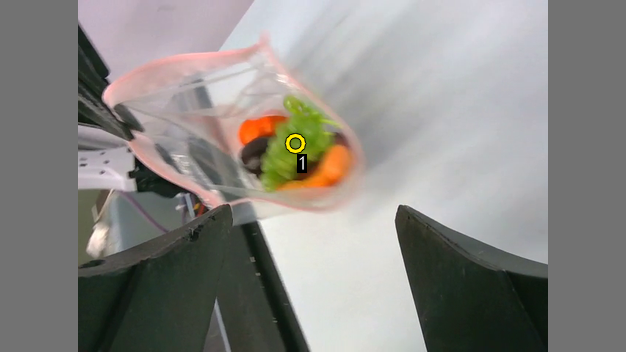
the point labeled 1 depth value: 31cm
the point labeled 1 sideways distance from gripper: left by 2cm
